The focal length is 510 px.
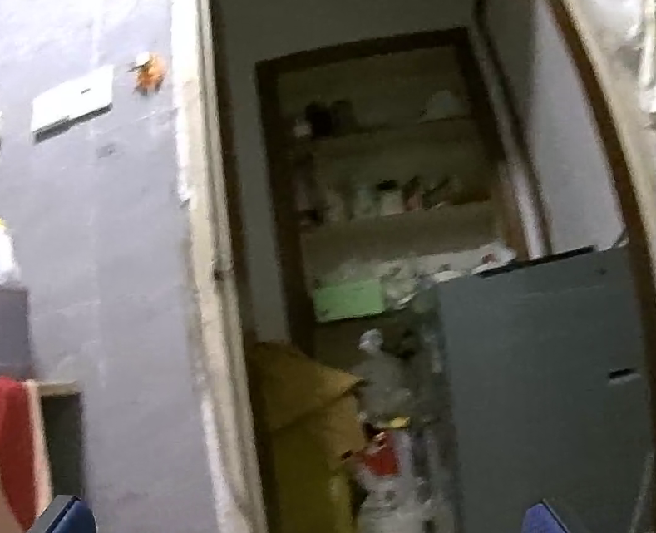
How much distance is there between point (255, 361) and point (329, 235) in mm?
1248

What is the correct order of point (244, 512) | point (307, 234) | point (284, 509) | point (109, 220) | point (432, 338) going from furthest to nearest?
point (307, 234)
point (284, 509)
point (432, 338)
point (109, 220)
point (244, 512)

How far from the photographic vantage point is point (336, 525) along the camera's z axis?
59.04 inches

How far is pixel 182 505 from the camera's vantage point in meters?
0.67

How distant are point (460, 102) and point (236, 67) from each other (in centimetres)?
98.5

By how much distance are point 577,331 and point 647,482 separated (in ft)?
1.26

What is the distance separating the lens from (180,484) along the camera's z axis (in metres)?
0.68

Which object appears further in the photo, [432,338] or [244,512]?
[432,338]

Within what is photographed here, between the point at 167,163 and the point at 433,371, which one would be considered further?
the point at 433,371

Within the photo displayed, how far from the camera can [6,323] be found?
23.40 inches

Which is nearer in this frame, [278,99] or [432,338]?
[432,338]

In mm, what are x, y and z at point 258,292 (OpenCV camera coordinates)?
(-265, 98, 1961)

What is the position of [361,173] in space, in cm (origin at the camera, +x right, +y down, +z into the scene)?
(13.7, -38.6, 208.8)

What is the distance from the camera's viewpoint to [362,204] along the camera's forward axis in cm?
205.8

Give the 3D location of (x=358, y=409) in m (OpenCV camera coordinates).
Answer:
(0.106, 0.480, 1.678)

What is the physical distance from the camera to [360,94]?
2.17m

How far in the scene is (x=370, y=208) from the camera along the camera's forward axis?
2.05 metres

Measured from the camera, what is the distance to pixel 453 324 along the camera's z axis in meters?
1.01

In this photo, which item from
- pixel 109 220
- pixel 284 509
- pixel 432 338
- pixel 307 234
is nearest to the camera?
pixel 109 220

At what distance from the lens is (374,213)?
80.38 inches

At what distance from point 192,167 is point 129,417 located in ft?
1.30

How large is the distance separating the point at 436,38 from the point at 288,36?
64.7cm

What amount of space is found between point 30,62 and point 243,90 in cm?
134.9
